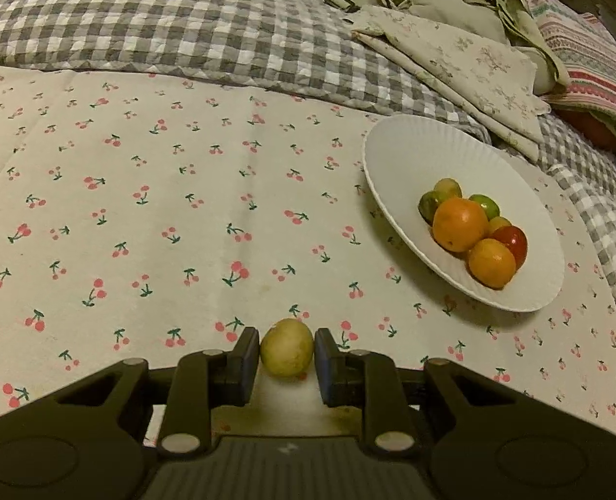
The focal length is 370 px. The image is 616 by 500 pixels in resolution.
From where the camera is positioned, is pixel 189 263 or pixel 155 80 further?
pixel 155 80

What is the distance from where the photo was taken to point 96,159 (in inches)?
9.40

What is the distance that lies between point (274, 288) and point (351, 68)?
0.273 meters

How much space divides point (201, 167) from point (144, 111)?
0.294 feet

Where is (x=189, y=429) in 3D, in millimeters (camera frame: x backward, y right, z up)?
(-64, -23, -36)

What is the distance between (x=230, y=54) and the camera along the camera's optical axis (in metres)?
0.326

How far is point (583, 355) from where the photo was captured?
0.852 feet

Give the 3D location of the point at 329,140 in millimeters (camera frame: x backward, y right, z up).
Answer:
(-330, 20, 102)

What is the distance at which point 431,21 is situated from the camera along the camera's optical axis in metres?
0.492

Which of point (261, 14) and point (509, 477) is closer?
point (509, 477)

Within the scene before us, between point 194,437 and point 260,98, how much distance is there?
0.328 metres

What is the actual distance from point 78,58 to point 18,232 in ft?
0.722

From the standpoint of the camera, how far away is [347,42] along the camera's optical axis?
380mm

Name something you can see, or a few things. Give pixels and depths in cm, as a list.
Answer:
- small yellow-green fruit [286, 347]: 14.8 cm
- red fruit [513, 240]: 25.0 cm
- grey checked blanket [170, 21]: 30.8 cm
- cherry-print cloth [121, 195]: 22.7 cm
- white plate [395, 157]: 30.1 cm

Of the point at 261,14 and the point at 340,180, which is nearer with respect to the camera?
the point at 340,180

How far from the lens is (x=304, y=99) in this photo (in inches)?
13.81

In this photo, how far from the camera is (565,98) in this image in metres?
0.483

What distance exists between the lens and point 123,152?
250mm
